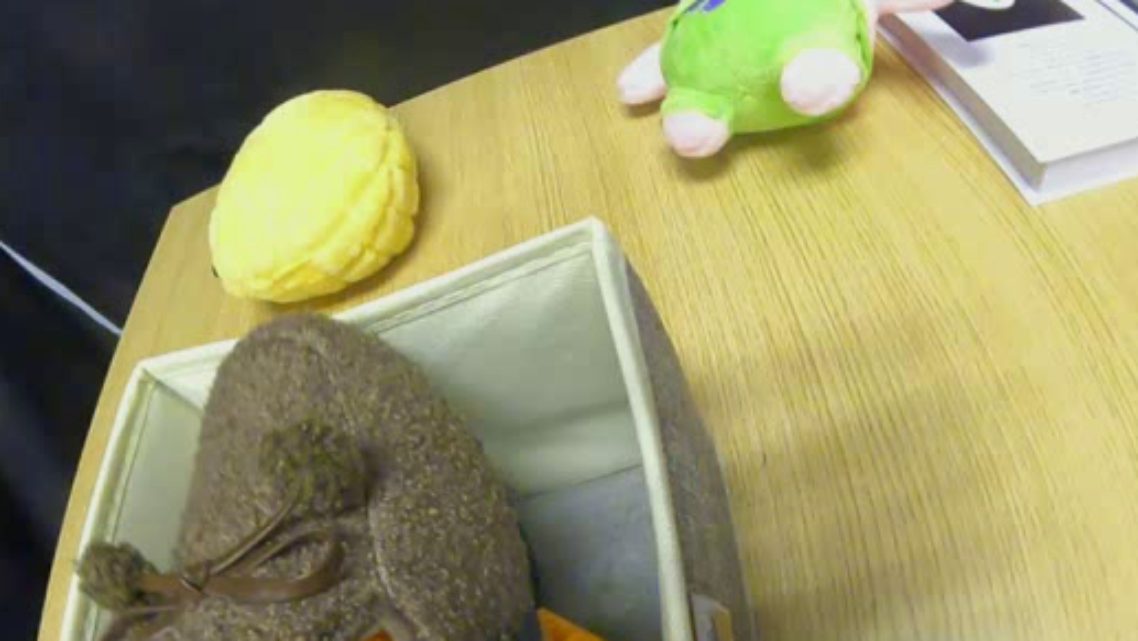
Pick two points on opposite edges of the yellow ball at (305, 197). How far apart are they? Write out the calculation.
Real span ≈ 13.2 cm
Opposite edges: (216, 197), (417, 197)
Span in the image = 417 − 216 = 201 px
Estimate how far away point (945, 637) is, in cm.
20.9
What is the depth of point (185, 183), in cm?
79.8
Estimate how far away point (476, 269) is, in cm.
20.6
